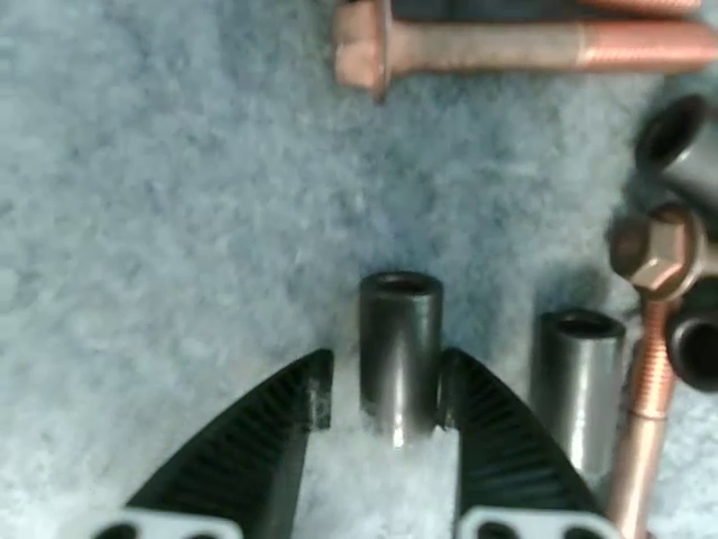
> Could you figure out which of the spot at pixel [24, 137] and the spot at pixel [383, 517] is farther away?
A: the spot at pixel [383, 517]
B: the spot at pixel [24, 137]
A: the spot at pixel [383, 517]
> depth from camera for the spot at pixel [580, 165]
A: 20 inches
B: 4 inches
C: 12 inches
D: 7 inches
B: 4 inches
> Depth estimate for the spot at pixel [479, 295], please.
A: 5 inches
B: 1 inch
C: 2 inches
A: 5 inches
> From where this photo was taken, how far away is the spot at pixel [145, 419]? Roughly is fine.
5 inches.
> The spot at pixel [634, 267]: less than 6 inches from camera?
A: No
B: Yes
B: Yes
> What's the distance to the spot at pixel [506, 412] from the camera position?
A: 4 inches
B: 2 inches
A: 4 inches
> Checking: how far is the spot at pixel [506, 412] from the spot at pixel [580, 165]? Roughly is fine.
2 inches.
